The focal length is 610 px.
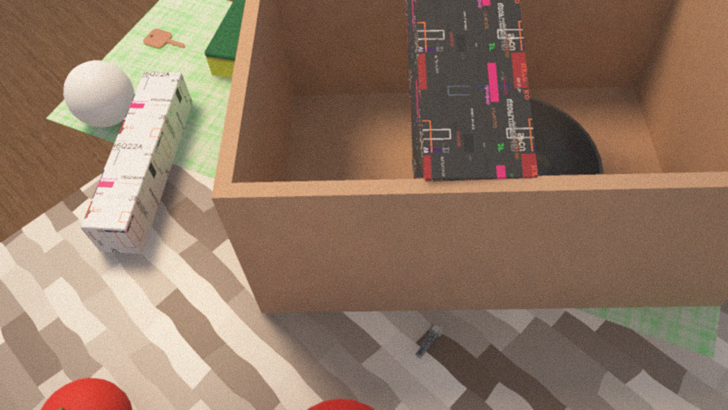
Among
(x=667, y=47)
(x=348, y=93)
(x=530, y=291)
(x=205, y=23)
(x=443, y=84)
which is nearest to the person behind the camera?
(x=443, y=84)

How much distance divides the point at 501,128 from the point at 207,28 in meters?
0.467

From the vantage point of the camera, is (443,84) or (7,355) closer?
(443,84)

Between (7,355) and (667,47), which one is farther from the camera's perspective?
(667,47)

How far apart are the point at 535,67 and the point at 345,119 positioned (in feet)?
0.654

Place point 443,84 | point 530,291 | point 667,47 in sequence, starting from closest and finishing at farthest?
point 443,84, point 530,291, point 667,47

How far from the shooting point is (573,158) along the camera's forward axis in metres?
0.560

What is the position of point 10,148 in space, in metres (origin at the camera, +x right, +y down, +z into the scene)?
(-0.988, -0.158, 1.699)

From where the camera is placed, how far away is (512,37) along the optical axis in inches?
15.64

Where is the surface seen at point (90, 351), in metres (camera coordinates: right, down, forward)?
(-0.225, 0.120, 0.502)

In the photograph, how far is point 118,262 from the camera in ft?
1.798

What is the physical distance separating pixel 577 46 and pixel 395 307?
31.4 centimetres

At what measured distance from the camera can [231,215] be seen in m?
0.389

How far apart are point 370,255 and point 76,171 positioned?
1.445 metres

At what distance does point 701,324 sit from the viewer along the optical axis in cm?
49.3

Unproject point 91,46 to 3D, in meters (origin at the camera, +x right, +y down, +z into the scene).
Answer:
(-0.862, -0.500, 1.924)

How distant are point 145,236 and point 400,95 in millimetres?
292

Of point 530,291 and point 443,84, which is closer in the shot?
point 443,84

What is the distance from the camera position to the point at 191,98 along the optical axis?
0.651m

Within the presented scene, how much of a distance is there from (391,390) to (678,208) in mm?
244

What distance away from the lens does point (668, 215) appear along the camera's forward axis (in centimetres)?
38.8

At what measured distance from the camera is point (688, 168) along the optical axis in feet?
1.724

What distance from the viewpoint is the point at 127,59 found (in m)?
0.698
